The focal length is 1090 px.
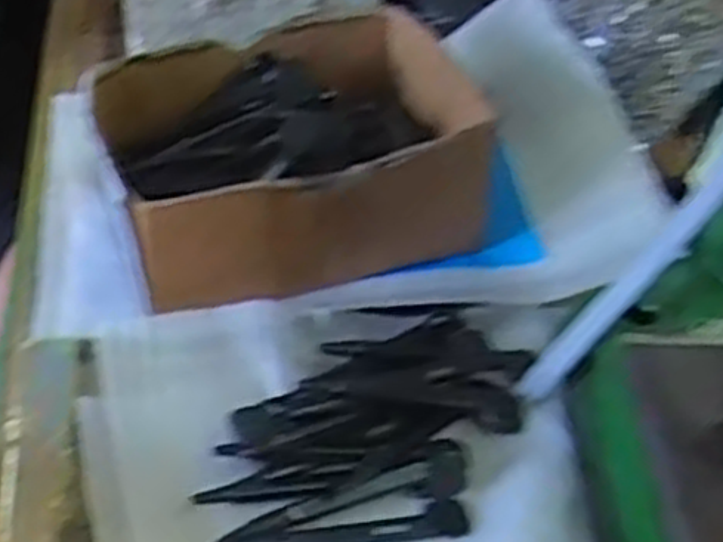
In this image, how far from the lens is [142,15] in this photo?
593mm

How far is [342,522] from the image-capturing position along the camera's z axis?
0.401 metres

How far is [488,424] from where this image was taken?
44.0 centimetres

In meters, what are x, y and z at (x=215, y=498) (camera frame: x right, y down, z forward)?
(-0.055, 0.086, 0.401)

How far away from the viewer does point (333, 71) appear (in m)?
0.553

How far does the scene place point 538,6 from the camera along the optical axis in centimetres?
57.2

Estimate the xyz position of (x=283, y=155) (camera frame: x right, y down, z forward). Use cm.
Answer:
(-3.4, -4.9, 47.2)

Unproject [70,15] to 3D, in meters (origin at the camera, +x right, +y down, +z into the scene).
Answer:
(-0.186, -0.163, 0.689)

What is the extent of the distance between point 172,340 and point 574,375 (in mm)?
167

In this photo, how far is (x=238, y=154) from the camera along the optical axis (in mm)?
483

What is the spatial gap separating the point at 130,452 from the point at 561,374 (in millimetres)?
179

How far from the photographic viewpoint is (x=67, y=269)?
0.495 metres

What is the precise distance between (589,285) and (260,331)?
0.457ft

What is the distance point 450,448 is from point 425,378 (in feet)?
0.095

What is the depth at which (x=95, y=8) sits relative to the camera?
67.3 cm

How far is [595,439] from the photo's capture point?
0.429 metres
